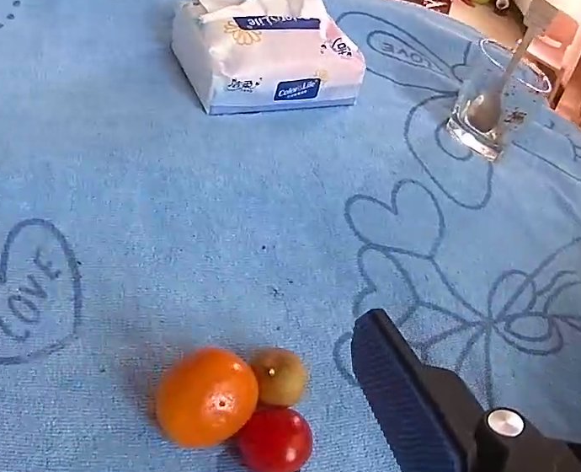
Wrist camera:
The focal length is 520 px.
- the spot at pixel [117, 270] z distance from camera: 239 millimeters
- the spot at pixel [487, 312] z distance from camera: 289 millimeters
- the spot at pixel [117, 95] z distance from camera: 324 millimeters
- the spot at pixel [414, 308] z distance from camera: 274 millimeters
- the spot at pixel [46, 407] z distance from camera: 185 millimeters
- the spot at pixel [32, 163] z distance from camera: 261 millimeters
